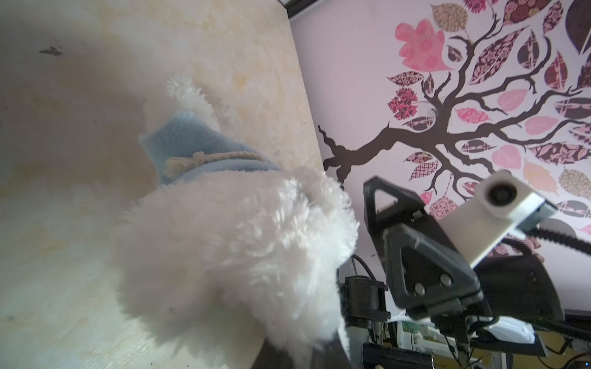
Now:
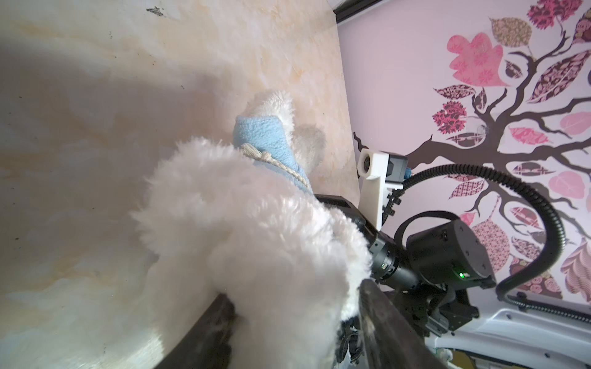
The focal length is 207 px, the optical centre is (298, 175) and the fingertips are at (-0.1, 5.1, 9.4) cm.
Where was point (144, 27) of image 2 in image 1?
[40, 68]
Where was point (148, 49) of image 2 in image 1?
[48, 92]
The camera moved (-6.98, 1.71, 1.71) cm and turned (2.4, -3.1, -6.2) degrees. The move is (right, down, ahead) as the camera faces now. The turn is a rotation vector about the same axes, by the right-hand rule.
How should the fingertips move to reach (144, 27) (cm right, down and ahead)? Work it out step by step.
Match in image 1: (40, 68)
Lens distortion: small
Without the rotation = (40, 68) rotated by (-2.4, 3.1, 6.2) degrees = (83, 60)
Parallax in x = 83 - 144 = -61 px
Pixels from centre = 83 - 298 = -215 px
Depth = (focal length * move right - pixels from centre * move ahead) / parallax = (207 * (-6.98) - (-215) * 1.71) / (-61) = (-1444.86 - (-367.65)) / (-61) = -1077.21 / (-61) = 17.7 cm
Right of the camera ~ -13.2 cm
Down from the camera ~ -11.9 cm
From the fingertips = (right, down, depth) - fingertips = (-13.2, -11.9, 17.7) - (-0.1, 5.1, 9.4) = (-13.1, -17.0, 8.3) cm
Between the fingers? no
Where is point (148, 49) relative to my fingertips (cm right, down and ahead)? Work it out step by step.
Match in image 1: (48, 92)
Lens distortion: small
Without the rotation = (48, 92) rotated by (-2.4, 3.1, 6.2) degrees = (87, 83)
Parallax in x = 87 - 148 = -61 px
Pixels from centre = 87 - 298 = -211 px
Depth = (focal length * move right - pixels from centre * move ahead) / parallax = (207 * (-6.98) - (-211) * 1.71) / (-61) = (-1444.86 - (-360.81)) / (-61) = -1084.05 / (-61) = 17.8 cm
Right of the camera ~ -13.0 cm
Down from the camera ~ -10.3 cm
From the fingertips = (right, down, depth) - fingertips = (-13.0, -10.3, 17.8) - (-0.1, 5.1, 9.4) = (-12.9, -15.4, 8.4) cm
Between the fingers? no
